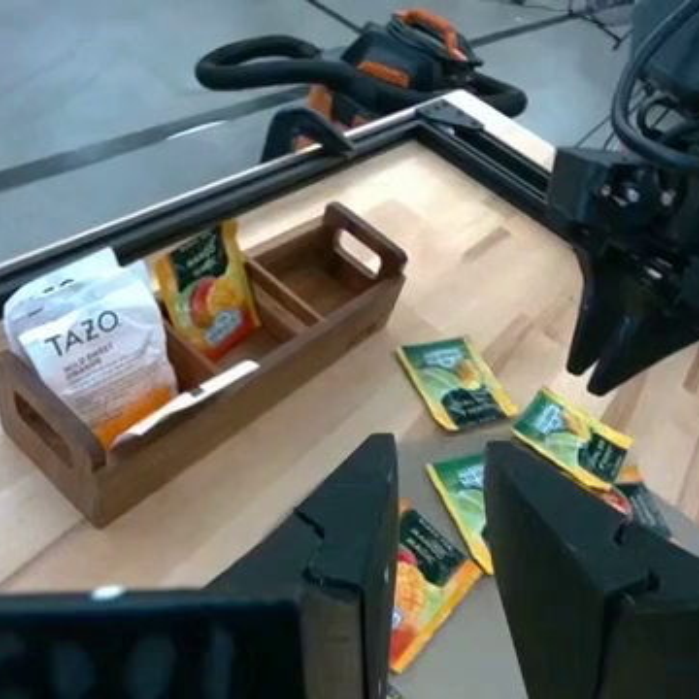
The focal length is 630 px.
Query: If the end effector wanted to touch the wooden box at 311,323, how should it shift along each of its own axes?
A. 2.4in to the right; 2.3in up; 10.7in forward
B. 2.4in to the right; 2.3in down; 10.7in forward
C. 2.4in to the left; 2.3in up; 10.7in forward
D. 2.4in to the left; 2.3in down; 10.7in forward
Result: D. 2.4in to the left; 2.3in down; 10.7in forward
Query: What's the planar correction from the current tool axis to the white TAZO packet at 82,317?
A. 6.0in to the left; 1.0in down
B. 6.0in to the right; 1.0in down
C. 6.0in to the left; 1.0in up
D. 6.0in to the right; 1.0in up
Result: A. 6.0in to the left; 1.0in down
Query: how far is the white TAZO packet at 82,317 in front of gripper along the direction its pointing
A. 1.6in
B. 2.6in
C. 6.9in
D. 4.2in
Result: C. 6.9in
